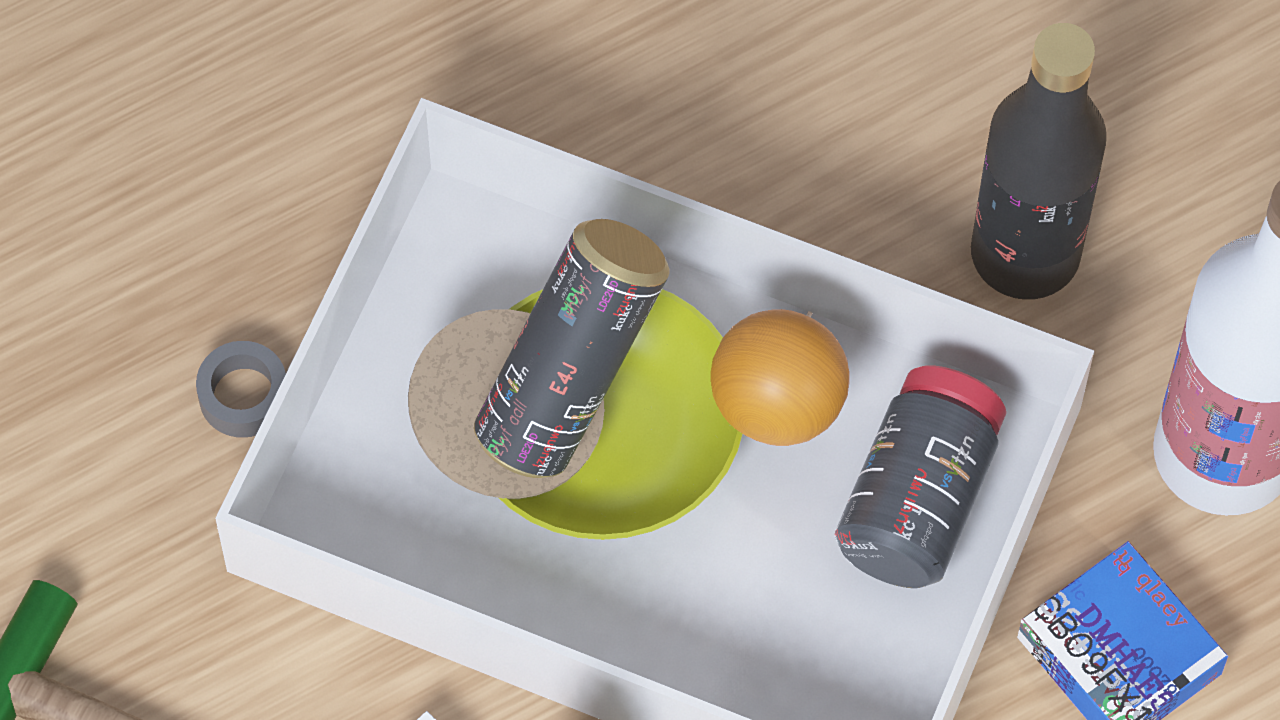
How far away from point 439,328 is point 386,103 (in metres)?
0.140

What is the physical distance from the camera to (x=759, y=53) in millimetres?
2500

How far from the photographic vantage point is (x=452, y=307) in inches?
95.82

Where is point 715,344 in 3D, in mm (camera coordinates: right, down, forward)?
(40, -8, 2393)

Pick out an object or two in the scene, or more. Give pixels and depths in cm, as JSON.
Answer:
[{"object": "bottle", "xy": [1041, 172], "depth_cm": 230.7}, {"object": "can", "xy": [571, 348], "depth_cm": 228.2}]

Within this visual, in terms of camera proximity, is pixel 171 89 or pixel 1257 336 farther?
pixel 171 89

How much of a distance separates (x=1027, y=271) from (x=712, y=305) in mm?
170

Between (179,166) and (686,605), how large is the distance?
0.376m

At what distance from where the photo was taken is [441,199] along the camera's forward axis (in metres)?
2.460

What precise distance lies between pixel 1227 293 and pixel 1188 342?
61 millimetres

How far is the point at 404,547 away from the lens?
7.801 feet

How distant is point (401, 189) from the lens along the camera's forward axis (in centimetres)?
241.7

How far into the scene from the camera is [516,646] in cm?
229.4

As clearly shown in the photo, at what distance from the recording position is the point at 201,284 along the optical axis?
8.012 feet

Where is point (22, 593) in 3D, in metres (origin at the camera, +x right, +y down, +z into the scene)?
(-0.323, 0.122, 2.370)

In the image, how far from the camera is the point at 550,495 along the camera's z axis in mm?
2381
